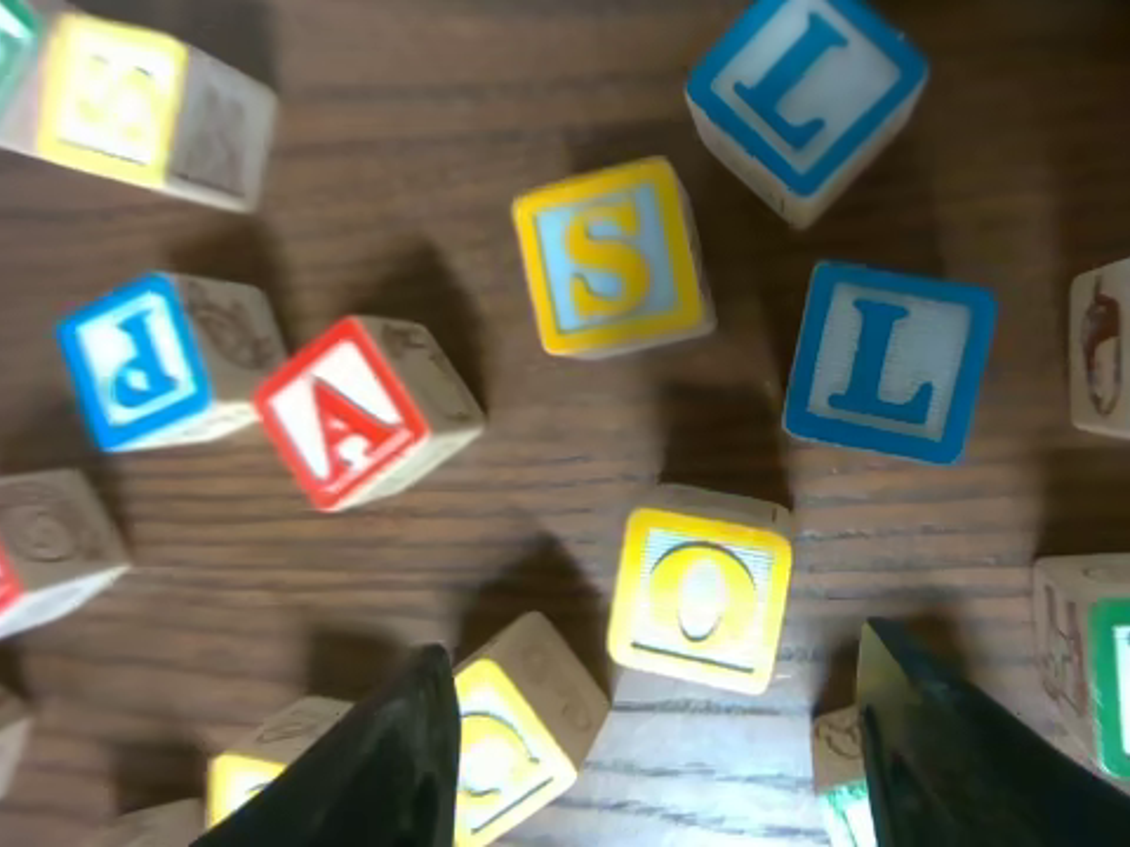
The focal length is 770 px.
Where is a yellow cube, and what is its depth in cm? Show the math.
Position in the image: (705, 556)
Edges: (619, 572), (784, 602)
Size in pixels = sqrt((784 - 619)^2 + (602 - 572)^2) = 168 px
Real size: about 3.0 cm
Distance = focal length * real size / size in pixels = 770 * 3.0 / 168 = 13.8 cm
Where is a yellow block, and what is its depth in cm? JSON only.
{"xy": [114, 83], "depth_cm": 15.4}
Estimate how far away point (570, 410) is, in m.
0.170
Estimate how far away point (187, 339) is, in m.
0.154
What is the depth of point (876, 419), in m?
0.129
